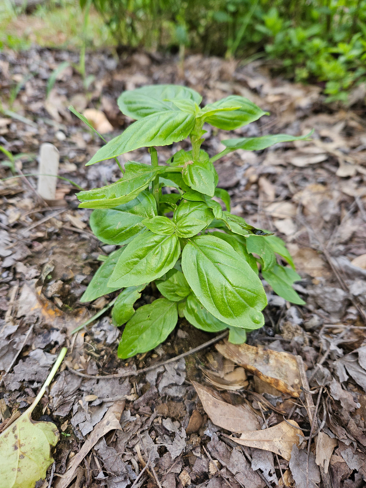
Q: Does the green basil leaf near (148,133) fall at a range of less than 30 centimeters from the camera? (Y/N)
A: Y
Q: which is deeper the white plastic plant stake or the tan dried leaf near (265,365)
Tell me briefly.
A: The white plastic plant stake, by depth.
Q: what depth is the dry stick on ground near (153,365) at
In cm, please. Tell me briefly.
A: 28.5 centimeters, roughly.
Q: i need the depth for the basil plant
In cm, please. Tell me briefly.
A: Roughly 24.8 centimeters.
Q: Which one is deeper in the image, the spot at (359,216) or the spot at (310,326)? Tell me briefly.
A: The spot at (359,216) is the more distant one.
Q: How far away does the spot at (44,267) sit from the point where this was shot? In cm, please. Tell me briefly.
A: 31.7 centimeters or so.
